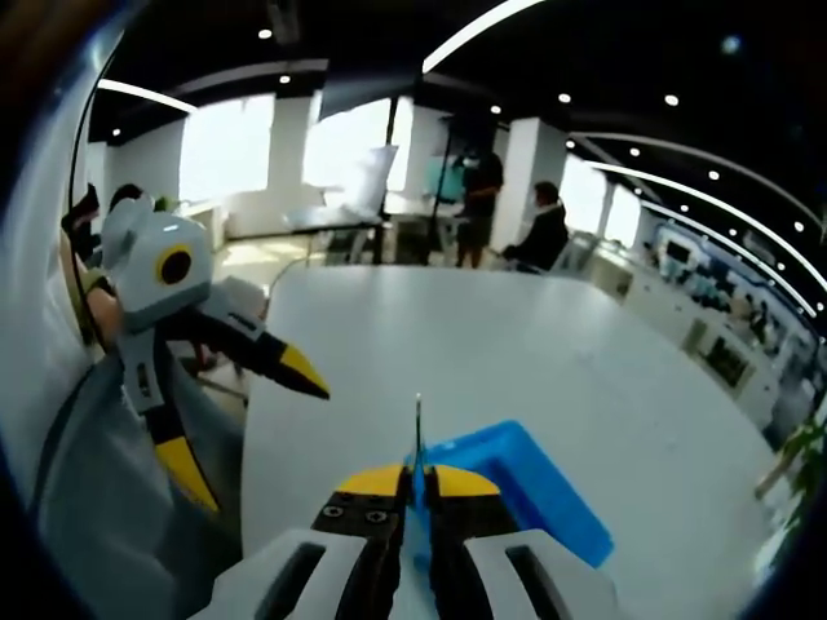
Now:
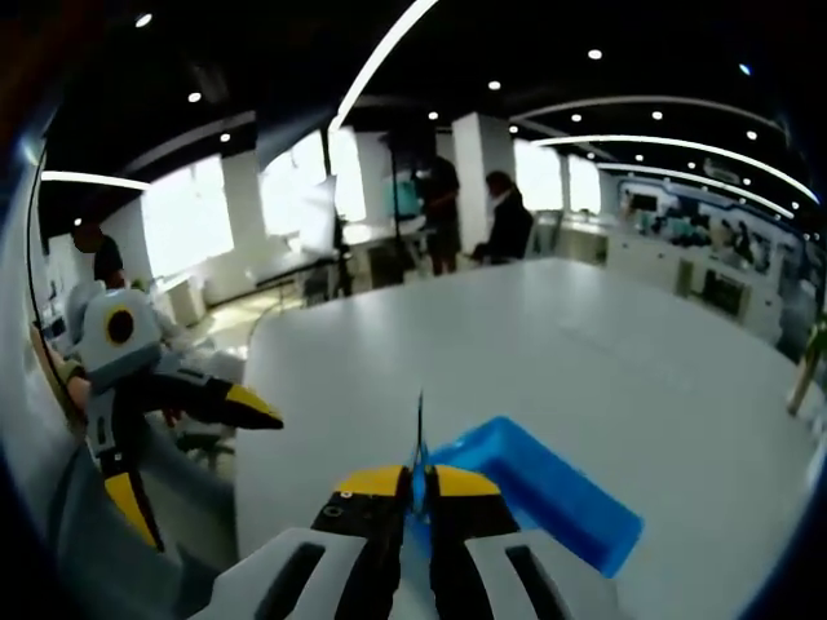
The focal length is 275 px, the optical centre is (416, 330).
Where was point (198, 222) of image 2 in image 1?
[237, 155]
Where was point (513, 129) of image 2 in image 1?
[570, 144]
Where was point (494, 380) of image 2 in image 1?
[506, 384]
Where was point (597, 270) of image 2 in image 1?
[615, 304]
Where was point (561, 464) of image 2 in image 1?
[557, 475]
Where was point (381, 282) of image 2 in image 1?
[408, 257]
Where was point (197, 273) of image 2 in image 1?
[223, 204]
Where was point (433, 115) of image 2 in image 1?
[496, 109]
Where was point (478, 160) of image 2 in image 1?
[529, 164]
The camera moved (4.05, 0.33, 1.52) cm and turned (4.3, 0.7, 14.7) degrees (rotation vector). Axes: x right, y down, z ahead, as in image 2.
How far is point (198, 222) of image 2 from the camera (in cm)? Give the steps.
Match in image 1: (237, 155)
Lens distortion: too large to triangulate
Depth by eye ≈ 299.1 cm
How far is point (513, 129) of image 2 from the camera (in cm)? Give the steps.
Match in image 1: (570, 144)
Lens distortion: too large to triangulate
Depth by eye ≈ 361.1 cm
